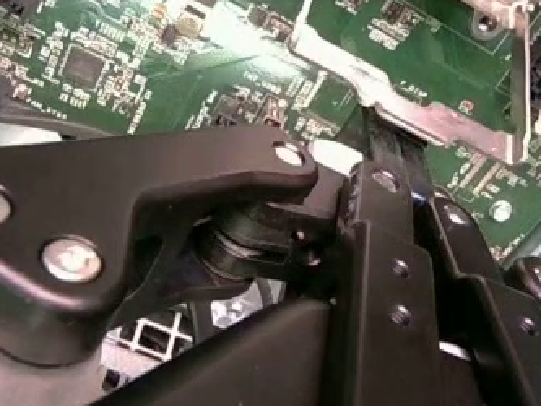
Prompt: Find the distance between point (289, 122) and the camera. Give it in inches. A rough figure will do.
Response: 8 inches.

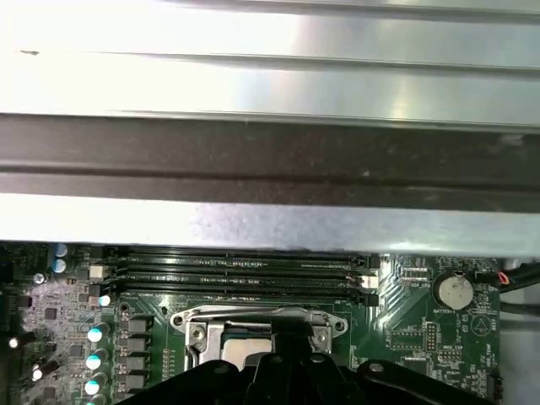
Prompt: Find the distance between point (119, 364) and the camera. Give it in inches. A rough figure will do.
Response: 8 inches.

